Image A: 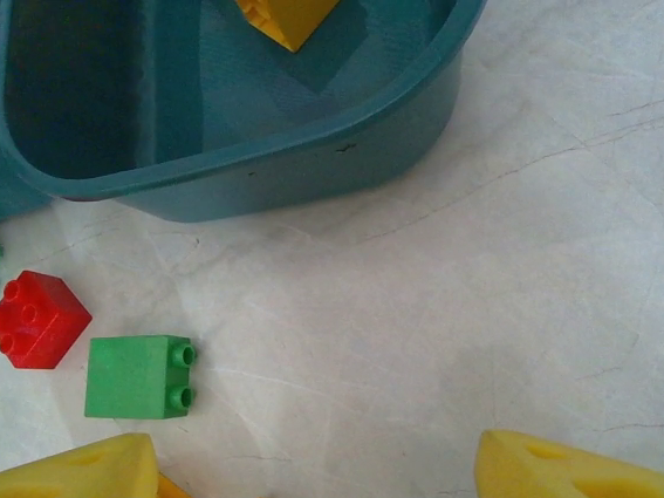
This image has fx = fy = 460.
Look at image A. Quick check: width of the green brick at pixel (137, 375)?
4.1 cm

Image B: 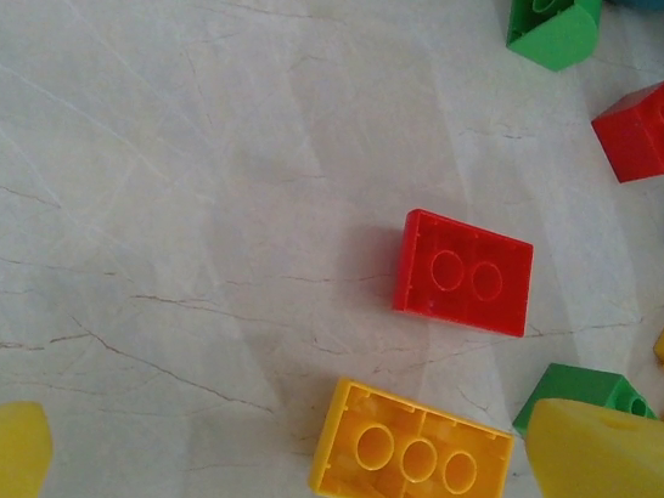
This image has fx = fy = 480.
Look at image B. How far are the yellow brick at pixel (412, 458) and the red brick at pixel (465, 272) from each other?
5.9 cm

